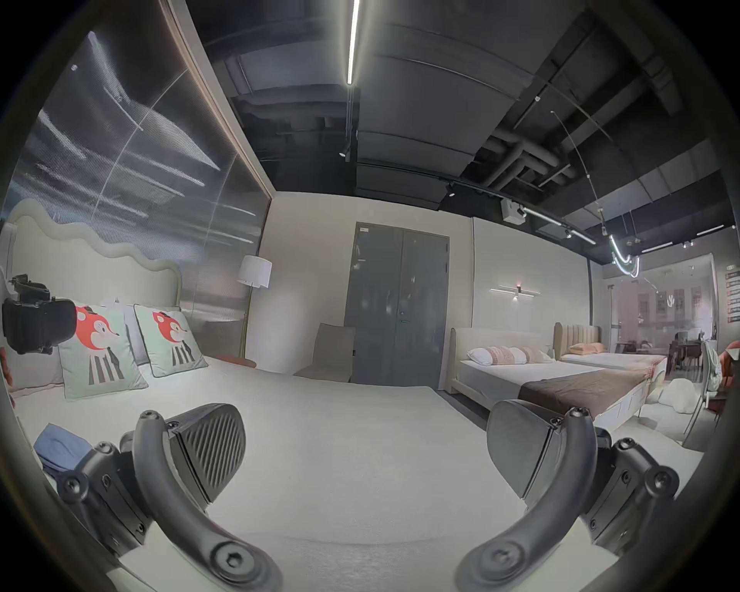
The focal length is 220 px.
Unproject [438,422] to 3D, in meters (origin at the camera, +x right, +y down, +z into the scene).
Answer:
(0.296, 0.540, 0.820)

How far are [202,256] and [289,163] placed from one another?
97.31 inches

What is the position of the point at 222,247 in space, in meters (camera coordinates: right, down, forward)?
(-1.599, -0.536, 1.985)

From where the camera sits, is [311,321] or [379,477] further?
[311,321]

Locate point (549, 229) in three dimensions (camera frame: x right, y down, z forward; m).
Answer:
(3.553, -1.334, 3.261)

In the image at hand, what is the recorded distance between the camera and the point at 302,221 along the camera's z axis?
304.1 cm

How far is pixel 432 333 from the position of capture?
3.050 m

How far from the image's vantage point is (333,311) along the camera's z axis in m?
2.923

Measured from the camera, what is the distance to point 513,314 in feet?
10.378

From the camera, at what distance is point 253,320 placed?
277.3cm

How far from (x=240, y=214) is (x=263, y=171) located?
0.758m

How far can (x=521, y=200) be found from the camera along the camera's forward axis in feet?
8.200

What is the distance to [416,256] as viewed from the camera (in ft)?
10.327

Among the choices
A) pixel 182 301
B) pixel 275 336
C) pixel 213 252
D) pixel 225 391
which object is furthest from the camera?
pixel 275 336

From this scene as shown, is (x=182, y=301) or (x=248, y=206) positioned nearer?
(x=182, y=301)

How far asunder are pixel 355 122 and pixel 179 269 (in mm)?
2142

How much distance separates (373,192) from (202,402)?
3.210 meters

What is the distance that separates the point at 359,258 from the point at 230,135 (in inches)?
90.34

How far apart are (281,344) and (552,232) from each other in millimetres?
5322

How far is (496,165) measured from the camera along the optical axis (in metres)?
2.730

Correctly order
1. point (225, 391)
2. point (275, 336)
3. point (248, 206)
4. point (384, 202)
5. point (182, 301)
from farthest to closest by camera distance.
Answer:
point (384, 202) > point (275, 336) > point (248, 206) > point (182, 301) > point (225, 391)

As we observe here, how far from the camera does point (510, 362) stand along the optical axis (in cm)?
242.6

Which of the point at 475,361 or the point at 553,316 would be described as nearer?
the point at 475,361
